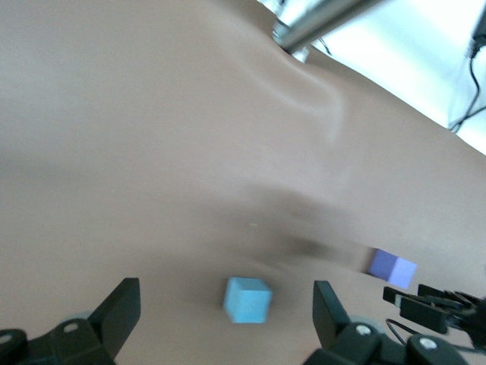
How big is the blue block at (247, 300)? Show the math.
True span ~ 8.6 cm
Endpoints: (224, 299), (270, 302)
Span in the image = sqrt((270 - 224)**2 + (302 - 299)**2) = 46 px
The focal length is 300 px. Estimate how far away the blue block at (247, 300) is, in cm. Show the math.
Depth = focal length * true span / span in the image = 300 * 8.6 / 46 = 56.1 cm
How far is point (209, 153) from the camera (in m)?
0.522
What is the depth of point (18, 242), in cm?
44.4
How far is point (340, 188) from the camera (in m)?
0.617
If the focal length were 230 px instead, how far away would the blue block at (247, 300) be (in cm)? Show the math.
Depth = focal length * true span / span in the image = 230 * 8.6 / 46 = 43.0 cm
